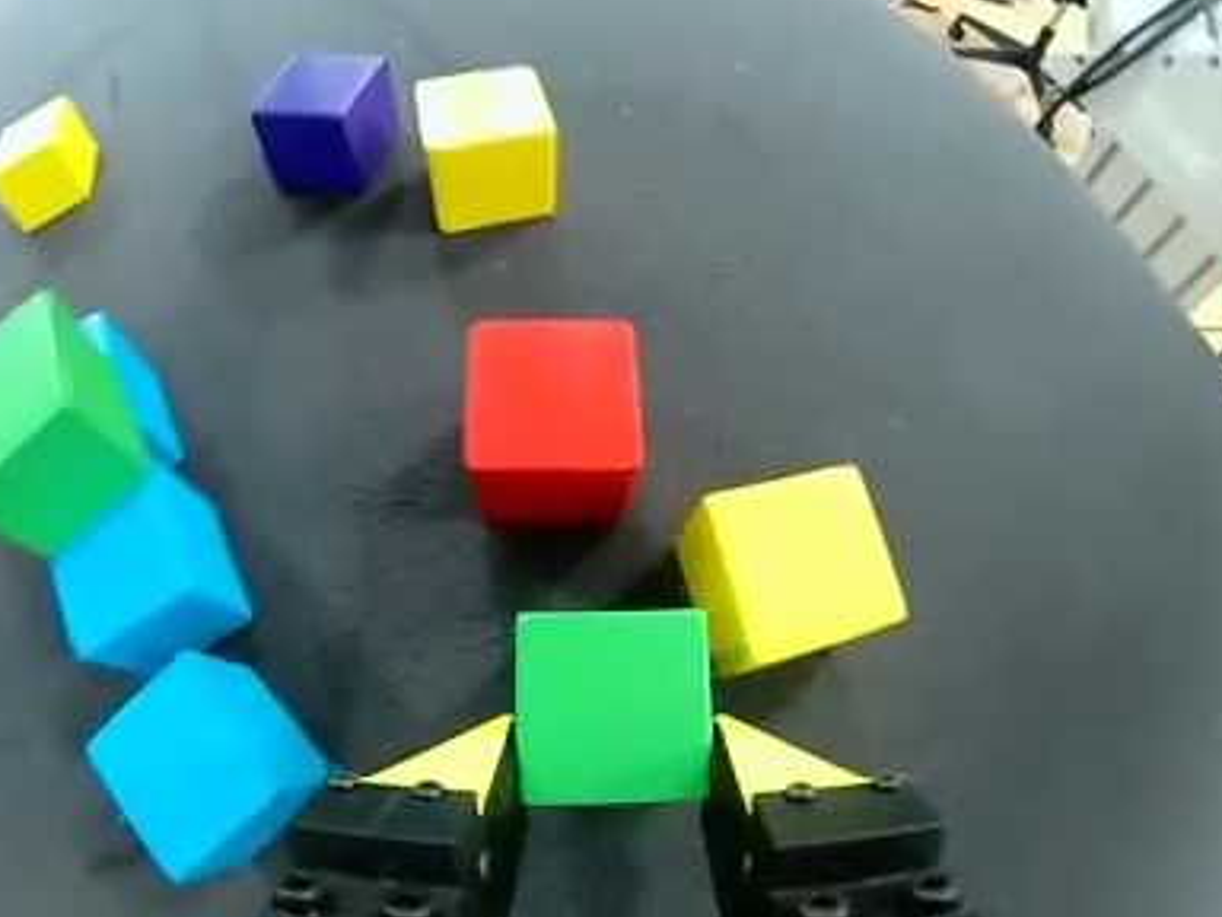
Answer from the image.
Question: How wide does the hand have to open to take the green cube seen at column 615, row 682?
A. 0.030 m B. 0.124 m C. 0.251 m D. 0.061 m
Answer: A

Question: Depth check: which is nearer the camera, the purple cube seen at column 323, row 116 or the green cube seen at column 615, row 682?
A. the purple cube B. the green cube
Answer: B

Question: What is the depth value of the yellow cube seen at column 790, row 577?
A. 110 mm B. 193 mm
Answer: A

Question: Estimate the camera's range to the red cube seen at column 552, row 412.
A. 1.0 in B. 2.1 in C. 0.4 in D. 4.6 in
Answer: D

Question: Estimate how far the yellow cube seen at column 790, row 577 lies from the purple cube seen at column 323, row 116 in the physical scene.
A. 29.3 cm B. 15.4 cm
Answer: B

